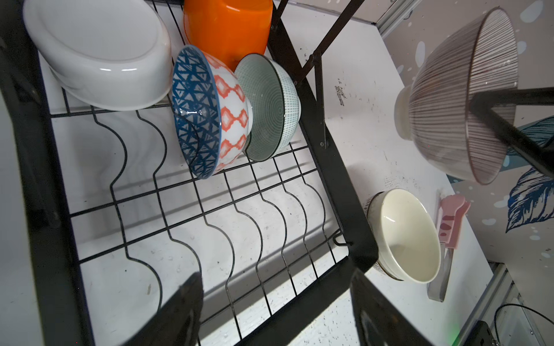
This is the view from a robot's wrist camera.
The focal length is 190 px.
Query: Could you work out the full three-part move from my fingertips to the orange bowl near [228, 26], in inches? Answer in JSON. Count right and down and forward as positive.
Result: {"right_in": -2.0, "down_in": -4.9, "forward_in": 8.2}
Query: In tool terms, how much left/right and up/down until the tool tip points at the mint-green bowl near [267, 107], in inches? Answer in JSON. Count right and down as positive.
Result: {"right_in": -0.3, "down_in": -1.7}
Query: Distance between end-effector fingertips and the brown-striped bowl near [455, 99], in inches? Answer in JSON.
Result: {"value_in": 6.4}
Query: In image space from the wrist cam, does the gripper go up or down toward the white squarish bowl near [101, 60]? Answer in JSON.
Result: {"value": "up"}
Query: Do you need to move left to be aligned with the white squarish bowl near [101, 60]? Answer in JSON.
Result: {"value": true}
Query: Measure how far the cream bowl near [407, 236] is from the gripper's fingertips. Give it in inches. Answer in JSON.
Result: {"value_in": 11.8}
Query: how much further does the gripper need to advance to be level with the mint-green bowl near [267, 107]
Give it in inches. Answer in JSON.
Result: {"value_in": 7.1}
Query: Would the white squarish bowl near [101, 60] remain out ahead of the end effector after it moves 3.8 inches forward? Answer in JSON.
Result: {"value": true}
